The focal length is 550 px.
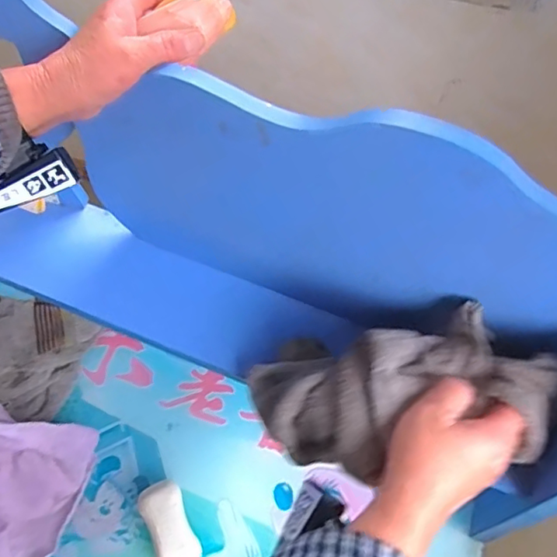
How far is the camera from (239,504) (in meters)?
0.605

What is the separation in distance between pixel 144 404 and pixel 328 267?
0.287 meters

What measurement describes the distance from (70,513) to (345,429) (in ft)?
1.117

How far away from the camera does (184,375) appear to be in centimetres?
65.0

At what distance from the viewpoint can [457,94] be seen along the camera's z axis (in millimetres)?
826

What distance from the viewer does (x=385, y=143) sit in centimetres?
35.7

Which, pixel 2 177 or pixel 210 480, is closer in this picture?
pixel 2 177

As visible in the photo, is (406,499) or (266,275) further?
(266,275)

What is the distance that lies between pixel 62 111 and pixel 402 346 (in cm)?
30.1

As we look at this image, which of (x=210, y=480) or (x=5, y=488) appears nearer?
(x=5, y=488)

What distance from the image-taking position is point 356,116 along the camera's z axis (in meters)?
0.349

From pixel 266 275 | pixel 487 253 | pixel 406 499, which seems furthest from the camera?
pixel 266 275

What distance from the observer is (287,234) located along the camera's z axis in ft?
1.586

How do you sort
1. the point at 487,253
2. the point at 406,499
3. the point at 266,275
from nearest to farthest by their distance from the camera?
the point at 406,499 < the point at 487,253 < the point at 266,275

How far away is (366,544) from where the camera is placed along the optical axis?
1.162 feet

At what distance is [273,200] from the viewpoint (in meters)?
0.454

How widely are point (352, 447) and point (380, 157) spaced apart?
0.209 metres

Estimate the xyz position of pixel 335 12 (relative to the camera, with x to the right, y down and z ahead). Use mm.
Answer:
(82, -383, 765)

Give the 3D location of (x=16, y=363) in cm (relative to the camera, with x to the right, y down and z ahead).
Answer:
(-29.1, 9.4, 60.8)

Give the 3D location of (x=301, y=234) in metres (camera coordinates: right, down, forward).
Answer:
(0.019, -0.039, 0.475)

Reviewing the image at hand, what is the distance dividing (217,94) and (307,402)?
245mm

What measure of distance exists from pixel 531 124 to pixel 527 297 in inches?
19.85

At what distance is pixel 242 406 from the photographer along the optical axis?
640mm
